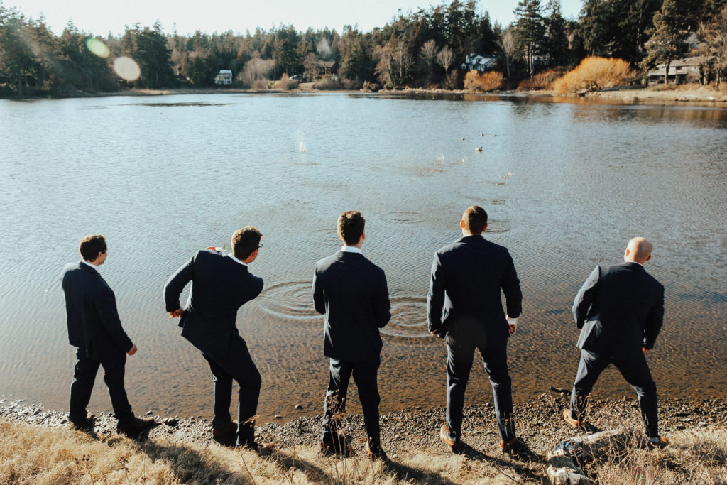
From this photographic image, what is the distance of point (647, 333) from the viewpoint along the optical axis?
4059mm

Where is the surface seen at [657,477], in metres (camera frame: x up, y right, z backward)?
(-1.73, 2.16, -3.53)

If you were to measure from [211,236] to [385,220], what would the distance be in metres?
4.11

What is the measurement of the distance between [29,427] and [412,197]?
1124 cm

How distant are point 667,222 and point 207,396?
37.0ft

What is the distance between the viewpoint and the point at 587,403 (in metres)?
4.45

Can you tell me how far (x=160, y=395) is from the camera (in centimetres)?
512

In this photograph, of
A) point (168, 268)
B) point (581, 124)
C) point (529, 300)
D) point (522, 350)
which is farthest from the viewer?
point (581, 124)

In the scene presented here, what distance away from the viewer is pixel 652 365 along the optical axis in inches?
223

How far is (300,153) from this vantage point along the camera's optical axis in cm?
2269

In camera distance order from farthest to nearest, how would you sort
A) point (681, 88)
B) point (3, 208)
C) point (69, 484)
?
point (681, 88) > point (3, 208) > point (69, 484)

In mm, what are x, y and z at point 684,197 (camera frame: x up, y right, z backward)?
(1321, 9316, -13938)

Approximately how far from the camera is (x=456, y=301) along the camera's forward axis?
389 cm

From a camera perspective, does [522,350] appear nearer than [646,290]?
No

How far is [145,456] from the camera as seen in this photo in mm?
3838

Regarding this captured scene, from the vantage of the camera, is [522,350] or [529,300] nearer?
[522,350]

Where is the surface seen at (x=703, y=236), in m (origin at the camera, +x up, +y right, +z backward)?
(0.12, 7.42, -10.45)

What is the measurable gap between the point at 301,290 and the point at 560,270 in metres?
4.66

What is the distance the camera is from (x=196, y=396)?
5.09 meters

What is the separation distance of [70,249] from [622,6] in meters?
86.7

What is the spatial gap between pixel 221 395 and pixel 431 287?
204 centimetres

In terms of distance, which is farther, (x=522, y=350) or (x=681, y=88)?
(x=681, y=88)

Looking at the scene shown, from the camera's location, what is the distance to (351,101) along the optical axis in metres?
66.8
